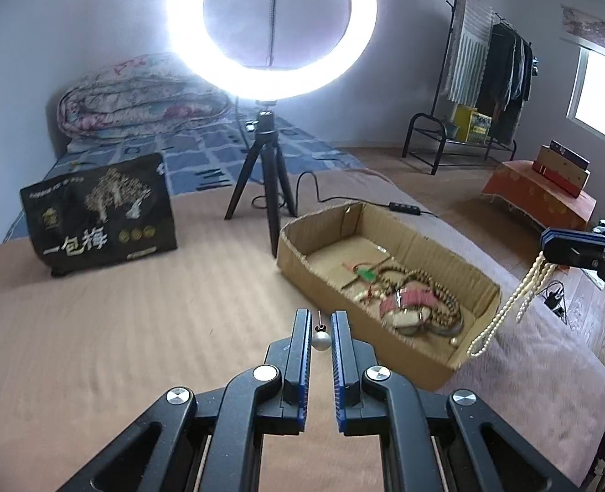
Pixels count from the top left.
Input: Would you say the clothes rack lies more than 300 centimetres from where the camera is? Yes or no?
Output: No.
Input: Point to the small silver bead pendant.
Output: (321, 341)
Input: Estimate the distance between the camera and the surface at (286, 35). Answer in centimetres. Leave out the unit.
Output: 28.3
